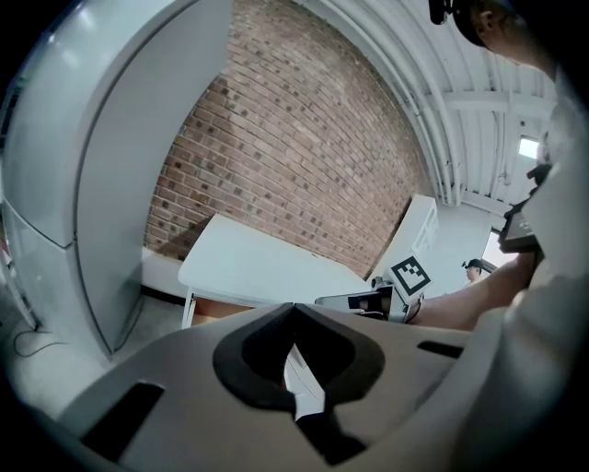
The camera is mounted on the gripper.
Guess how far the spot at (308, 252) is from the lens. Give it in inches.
About 48.6 in.
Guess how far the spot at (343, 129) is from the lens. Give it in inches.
About 40.7 in.
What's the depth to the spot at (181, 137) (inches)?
About 23.6 in from the camera.
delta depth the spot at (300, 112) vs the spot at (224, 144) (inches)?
Something like 5.2 in.
